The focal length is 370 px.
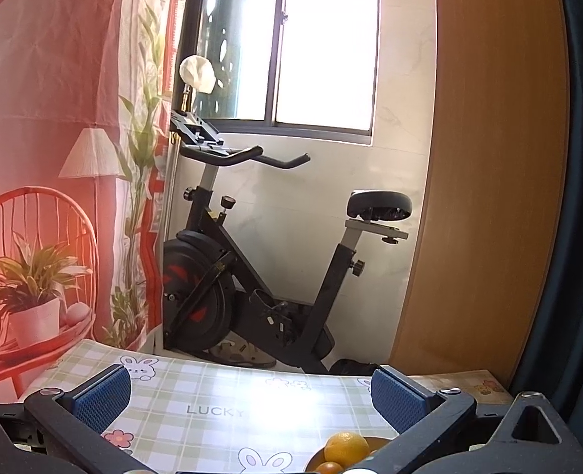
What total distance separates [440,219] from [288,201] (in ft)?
2.875

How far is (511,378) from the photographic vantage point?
2.393ft

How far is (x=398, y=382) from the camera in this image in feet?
0.382

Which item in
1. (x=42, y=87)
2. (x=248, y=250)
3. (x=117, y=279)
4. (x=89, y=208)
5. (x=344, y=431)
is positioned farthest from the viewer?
(x=248, y=250)

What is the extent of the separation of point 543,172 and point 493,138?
0.432ft

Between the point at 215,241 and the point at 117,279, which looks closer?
the point at 117,279

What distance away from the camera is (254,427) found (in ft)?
1.652

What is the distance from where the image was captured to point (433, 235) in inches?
30.56

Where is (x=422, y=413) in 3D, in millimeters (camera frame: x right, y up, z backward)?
(40, -50, -97)

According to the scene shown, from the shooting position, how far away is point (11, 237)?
576 millimetres

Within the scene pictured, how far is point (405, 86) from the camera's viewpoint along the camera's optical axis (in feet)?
4.356

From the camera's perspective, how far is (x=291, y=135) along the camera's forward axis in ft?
5.053

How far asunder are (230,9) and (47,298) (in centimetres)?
169.0

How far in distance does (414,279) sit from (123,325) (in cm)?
85.2

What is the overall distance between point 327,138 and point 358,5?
71.1cm

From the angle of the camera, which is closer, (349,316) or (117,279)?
(117,279)

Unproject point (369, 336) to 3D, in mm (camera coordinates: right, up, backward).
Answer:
(351, -429, -1595)

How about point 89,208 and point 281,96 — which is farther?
point 281,96

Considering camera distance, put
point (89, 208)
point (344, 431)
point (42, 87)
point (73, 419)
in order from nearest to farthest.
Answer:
point (73, 419), point (344, 431), point (42, 87), point (89, 208)

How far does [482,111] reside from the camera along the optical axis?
0.700m

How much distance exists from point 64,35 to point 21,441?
0.869 m

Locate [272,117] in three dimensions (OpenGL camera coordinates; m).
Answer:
(-0.079, 0.549, -1.669)

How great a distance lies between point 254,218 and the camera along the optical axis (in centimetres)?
163.6
